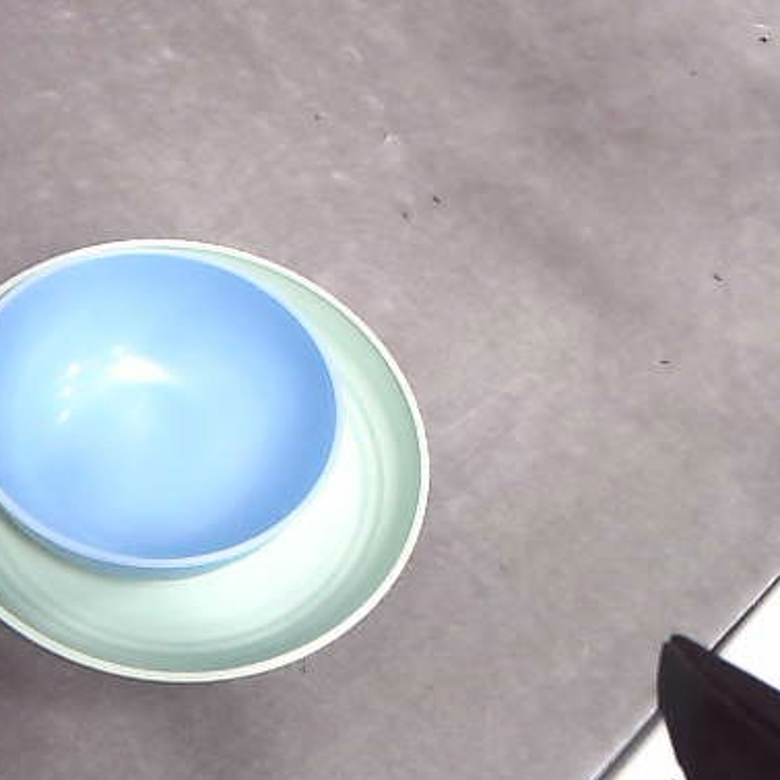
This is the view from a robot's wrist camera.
jaw tip to the bowl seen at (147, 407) distance (mm):
290
